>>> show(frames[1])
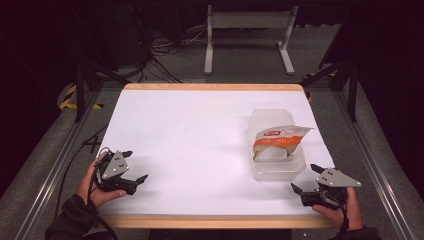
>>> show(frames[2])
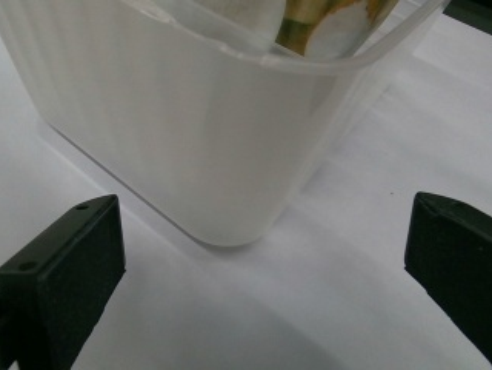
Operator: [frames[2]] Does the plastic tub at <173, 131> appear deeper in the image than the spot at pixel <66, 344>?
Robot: yep
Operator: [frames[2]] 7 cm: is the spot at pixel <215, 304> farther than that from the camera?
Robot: yep
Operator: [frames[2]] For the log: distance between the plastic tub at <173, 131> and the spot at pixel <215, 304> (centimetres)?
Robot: 6.8
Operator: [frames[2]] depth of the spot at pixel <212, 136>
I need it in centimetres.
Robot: 8.6
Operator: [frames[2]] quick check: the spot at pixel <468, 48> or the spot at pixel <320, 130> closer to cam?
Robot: spot at pixel <320, 130>
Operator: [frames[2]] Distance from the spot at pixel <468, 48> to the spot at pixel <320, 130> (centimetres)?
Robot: 34.2
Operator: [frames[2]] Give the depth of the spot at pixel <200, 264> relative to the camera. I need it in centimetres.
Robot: 13.3
